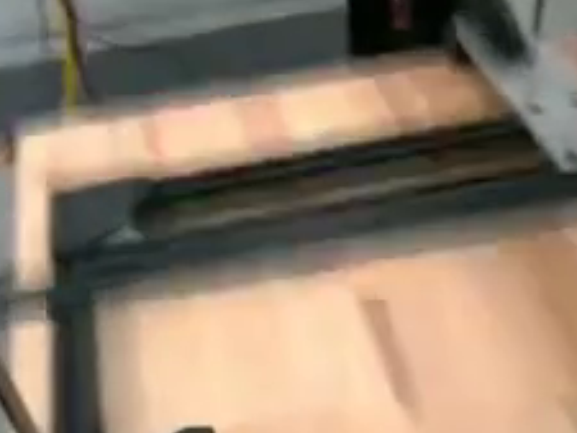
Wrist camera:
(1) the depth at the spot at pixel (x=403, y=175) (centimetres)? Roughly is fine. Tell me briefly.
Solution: In this image, the depth of the spot at pixel (x=403, y=175) is roughly 51 centimetres.
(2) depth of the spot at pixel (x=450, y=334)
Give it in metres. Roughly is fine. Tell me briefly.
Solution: The spot at pixel (x=450, y=334) has a depth from the camera of 0.42 metres.
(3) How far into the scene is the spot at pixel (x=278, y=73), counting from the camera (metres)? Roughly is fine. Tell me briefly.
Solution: The spot at pixel (x=278, y=73) has a depth from the camera of 2.30 metres.
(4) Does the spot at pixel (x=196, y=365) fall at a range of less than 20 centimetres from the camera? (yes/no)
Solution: No
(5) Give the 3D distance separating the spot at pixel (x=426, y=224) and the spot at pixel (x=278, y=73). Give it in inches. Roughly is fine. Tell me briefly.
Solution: The spot at pixel (x=426, y=224) and the spot at pixel (x=278, y=73) are 73 inches apart.
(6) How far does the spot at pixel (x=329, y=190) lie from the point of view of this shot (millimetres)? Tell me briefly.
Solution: The spot at pixel (x=329, y=190) is at a depth of 503 millimetres.
